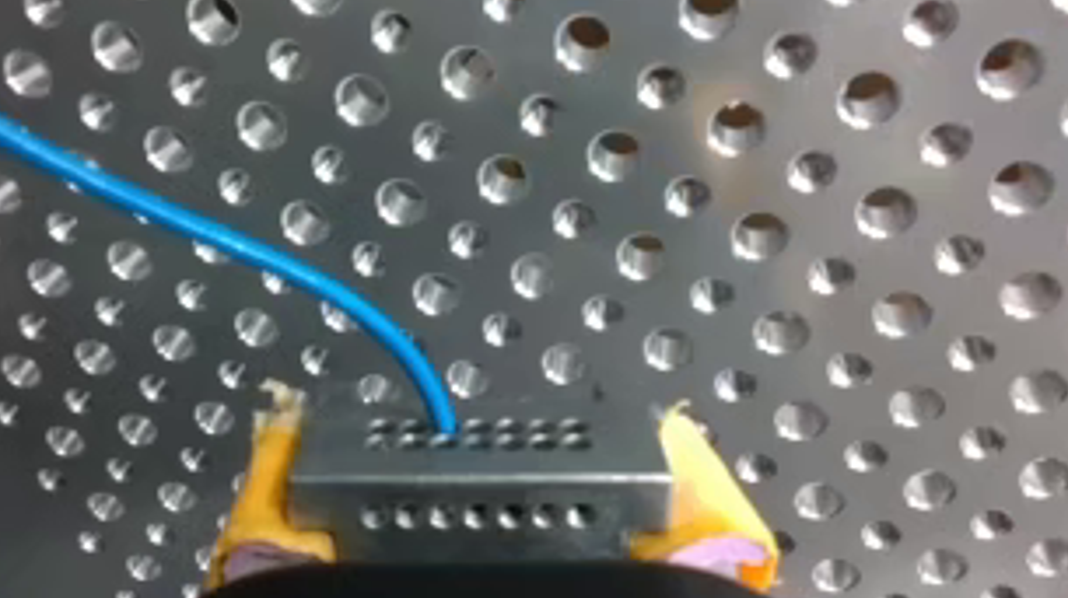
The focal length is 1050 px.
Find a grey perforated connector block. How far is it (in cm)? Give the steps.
Pixel: (534, 487)
Opposite edges: (292, 482), (670, 482)
Apparent size = 670 − 292 = 378 px
Real size ≈ 3.9 cm
Depth = focal length × real size / apparent size = 1050 × 3.9 / 378 = 10.8 cm
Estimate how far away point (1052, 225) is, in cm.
17.0
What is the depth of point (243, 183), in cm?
20.0
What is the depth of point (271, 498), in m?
0.113
